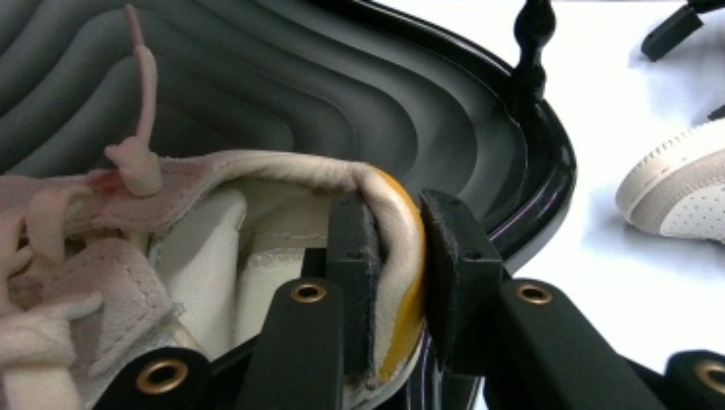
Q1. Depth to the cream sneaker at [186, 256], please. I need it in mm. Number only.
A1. 88

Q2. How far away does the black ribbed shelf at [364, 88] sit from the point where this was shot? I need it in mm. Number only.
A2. 201

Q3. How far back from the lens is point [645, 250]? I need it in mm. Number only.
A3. 261

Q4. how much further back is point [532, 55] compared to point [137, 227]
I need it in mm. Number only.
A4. 105

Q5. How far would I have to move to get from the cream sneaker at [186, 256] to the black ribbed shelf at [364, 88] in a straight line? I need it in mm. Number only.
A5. 136

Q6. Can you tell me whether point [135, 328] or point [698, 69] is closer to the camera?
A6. point [135, 328]

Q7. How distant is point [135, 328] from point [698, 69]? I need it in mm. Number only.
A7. 424

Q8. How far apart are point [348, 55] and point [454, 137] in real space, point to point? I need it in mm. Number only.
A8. 65

